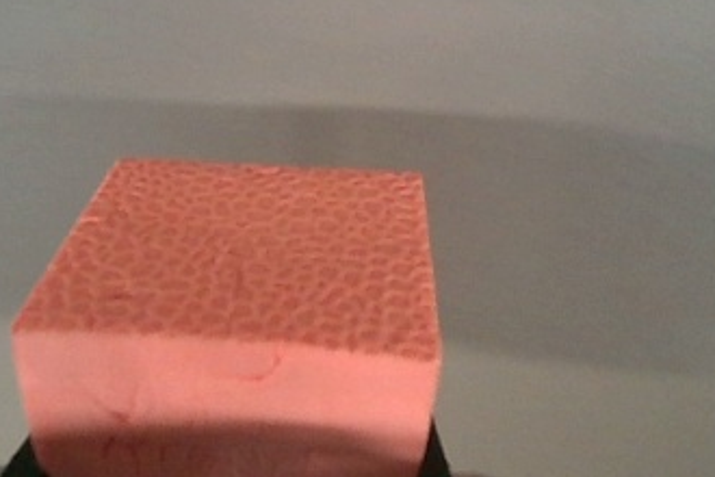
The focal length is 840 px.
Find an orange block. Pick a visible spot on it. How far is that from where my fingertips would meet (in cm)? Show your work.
Where the fingertips would meet: at (242, 459), depth ≈ 16.4 cm
Orange block: at (228, 350), depth ≈ 10.9 cm
Forward = object depth - fingertip depth = 10.9 - 16.4 = -5.5 cm
Right of the fingertips ≈ 0.2 cm
Down from the fingertips ≈ -3.5 cm
Distance = sqrt(forward^2 + right^2 + down^2) = sqrt((-5.5)^2 + 0.2^2 + (-3.5)^2) = 6.5 cm
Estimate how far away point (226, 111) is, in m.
0.215
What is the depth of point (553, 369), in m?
0.228
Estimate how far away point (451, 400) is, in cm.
23.7
